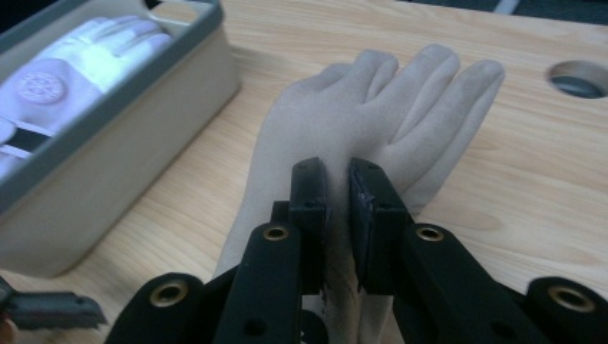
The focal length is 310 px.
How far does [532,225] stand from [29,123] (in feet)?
1.178

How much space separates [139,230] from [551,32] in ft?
1.376

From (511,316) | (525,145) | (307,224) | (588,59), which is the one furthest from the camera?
(588,59)

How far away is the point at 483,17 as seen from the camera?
0.336 meters

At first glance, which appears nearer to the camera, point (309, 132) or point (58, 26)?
point (309, 132)

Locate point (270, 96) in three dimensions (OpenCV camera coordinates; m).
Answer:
(-0.033, -0.075, 0.313)

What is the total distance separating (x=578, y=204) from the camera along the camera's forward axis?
201mm

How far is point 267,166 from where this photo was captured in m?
0.120

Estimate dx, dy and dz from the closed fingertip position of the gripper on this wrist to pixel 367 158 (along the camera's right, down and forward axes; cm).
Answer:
(1.6, -1.2, 0.6)

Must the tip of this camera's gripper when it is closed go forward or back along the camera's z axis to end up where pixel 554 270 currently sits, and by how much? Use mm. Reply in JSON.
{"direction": "forward", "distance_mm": 68}

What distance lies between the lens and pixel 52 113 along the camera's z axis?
0.242 metres

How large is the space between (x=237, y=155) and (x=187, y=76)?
0.076m

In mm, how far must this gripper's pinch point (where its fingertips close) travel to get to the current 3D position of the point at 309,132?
22

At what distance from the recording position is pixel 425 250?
0.207 ft

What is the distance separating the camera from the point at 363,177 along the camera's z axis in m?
0.089

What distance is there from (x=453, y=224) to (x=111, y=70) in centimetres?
29.5

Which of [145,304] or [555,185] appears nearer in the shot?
[145,304]

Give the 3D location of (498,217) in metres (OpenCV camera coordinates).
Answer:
(0.128, 0.030, 0.204)

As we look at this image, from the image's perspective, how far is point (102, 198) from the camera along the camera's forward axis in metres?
0.228

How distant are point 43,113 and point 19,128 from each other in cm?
2.1

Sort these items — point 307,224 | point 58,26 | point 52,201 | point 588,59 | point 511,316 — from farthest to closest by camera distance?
point 58,26 → point 588,59 → point 52,201 → point 307,224 → point 511,316

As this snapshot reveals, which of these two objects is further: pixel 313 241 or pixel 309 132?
pixel 309 132

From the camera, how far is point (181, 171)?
0.273 meters

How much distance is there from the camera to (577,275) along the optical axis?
6.97 inches

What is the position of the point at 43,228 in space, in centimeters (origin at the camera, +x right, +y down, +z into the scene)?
(-16.7, 3.7, 19.9)

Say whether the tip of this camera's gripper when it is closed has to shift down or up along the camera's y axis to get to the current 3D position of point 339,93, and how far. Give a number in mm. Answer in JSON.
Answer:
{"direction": "up", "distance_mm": 39}

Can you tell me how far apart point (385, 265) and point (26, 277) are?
28.2cm
